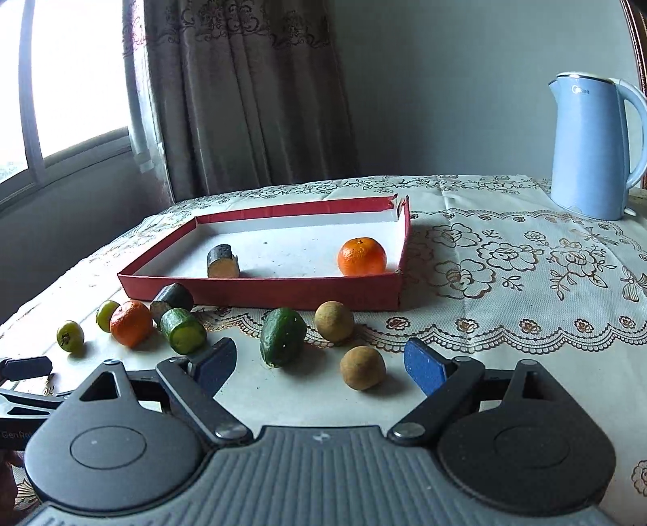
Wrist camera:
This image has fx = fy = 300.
Prompt: Is the spot at (x=316, y=406) nearer to the point the photo was taken from than the spot at (x=436, y=103)?
[A] No [B] Yes
Response: B

Prompt: What's the range from the camera to the spot at (x=568, y=302)?
[A] 42 cm [B] 20 cm [C] 4 cm [D] 9 cm
Response: B

Prompt: For the spot at (x=90, y=235) and the round brown fruit at (x=362, y=367), how much farther from the camera is the first?
[A] 130 cm [B] 43 cm [C] 90 cm [D] 62 cm
Response: D

